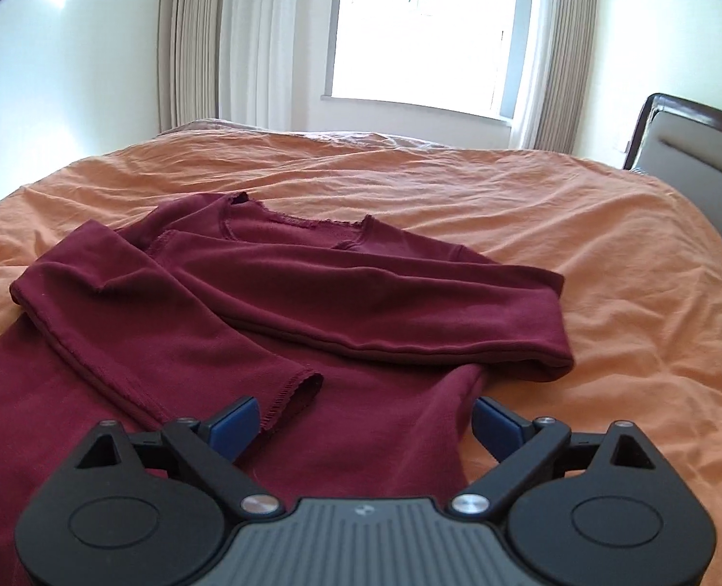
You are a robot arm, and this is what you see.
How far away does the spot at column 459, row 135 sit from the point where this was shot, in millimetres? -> Its depth is about 2443 millimetres.
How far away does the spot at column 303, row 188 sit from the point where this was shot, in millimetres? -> Its depth is about 496 millimetres.
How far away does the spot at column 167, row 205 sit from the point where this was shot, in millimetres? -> Its depth is about 378 millimetres.
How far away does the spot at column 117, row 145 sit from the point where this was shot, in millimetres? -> Its depth is about 1945 millimetres.
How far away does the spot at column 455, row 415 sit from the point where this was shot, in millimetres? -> Its depth is about 185 millimetres.
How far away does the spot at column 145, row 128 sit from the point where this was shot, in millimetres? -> Its depth is about 2221 millimetres.
